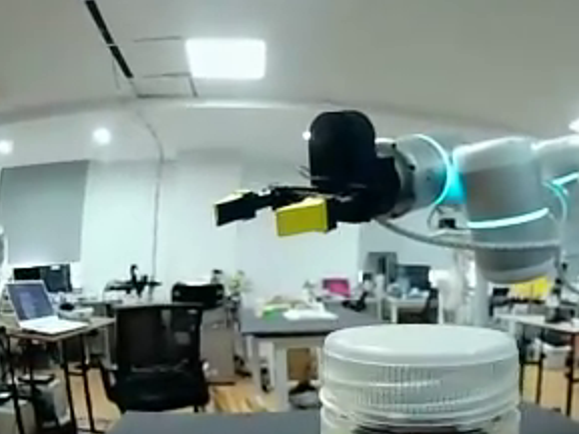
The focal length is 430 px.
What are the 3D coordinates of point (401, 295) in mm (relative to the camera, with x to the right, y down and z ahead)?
(1236, 866, 4534)

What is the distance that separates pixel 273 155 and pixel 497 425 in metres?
4.837

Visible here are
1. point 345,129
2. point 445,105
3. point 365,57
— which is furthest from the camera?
point 445,105

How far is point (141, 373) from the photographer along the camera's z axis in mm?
2022

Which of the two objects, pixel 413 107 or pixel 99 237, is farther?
pixel 99 237

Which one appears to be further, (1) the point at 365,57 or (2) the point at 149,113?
(2) the point at 149,113

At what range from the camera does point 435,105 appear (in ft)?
11.722

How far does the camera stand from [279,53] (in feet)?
9.380

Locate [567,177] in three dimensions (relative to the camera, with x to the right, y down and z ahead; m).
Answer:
(0.514, -0.093, 0.676)

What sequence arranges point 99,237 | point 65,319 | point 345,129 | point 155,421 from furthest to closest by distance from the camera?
point 99,237 > point 65,319 > point 155,421 > point 345,129

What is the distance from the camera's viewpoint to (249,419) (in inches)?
23.78

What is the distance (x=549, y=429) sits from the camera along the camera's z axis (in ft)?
1.530

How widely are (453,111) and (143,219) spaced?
11.252 ft

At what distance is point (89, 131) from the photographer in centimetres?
389.5

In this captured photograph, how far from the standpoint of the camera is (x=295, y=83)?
332.6cm

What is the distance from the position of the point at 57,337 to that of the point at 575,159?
205.0 centimetres

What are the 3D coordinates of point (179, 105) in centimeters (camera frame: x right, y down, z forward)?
(-98.9, -97.3, 353.0)

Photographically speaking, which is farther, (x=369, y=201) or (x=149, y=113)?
(x=149, y=113)

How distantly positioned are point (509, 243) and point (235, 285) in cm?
415.8

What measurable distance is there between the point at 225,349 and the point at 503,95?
3612 millimetres

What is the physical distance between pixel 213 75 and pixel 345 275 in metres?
2.653

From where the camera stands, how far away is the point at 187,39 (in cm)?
262.1

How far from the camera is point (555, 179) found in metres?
0.680
